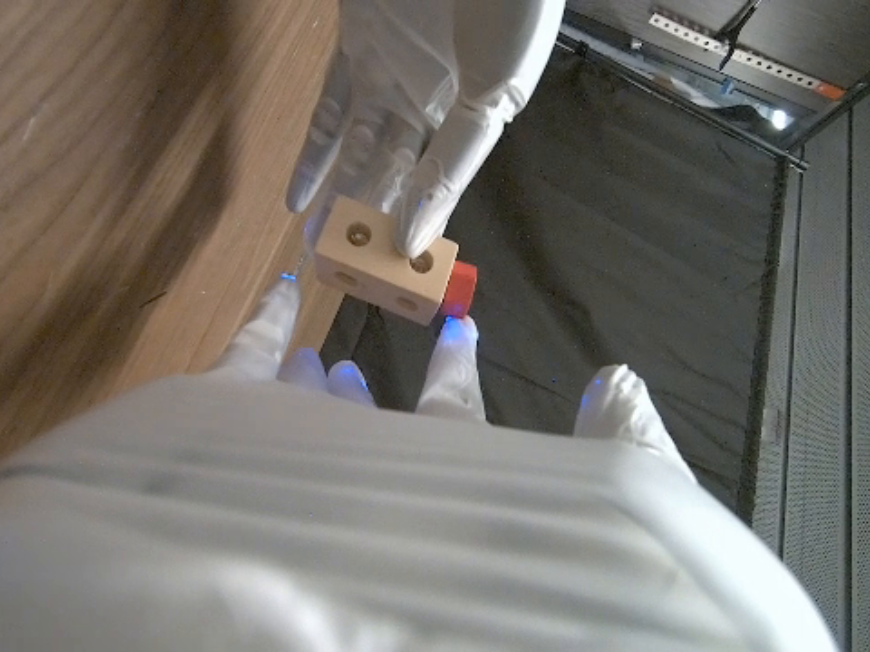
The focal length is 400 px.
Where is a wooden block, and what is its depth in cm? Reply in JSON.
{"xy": [361, 265], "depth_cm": 18.4}
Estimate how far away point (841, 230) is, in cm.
148.5
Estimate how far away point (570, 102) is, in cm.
94.8
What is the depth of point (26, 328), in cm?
17.2
